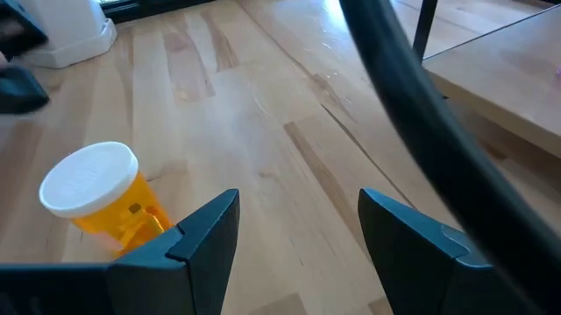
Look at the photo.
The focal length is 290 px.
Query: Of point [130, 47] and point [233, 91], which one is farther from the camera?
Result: Point [130, 47]
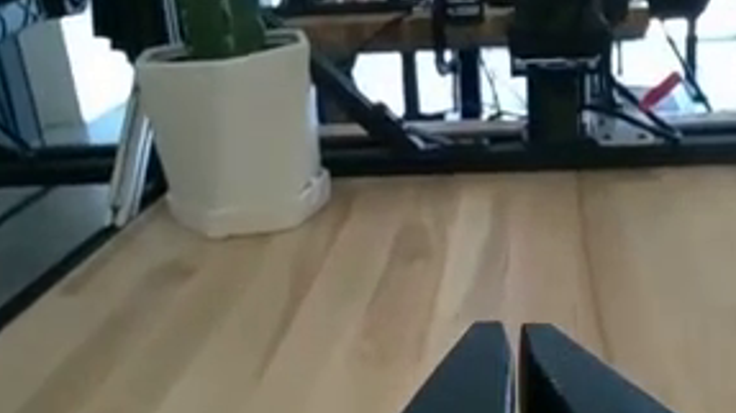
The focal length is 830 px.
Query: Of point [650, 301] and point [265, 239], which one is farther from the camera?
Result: Point [265, 239]
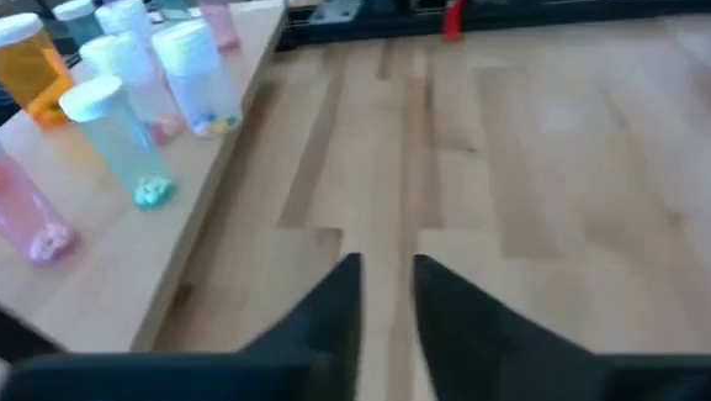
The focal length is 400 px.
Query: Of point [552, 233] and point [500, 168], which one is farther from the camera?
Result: Point [500, 168]
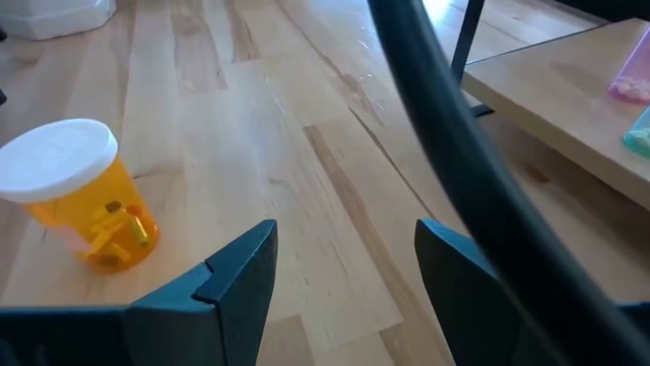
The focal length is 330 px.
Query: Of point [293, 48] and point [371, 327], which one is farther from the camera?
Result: Point [293, 48]
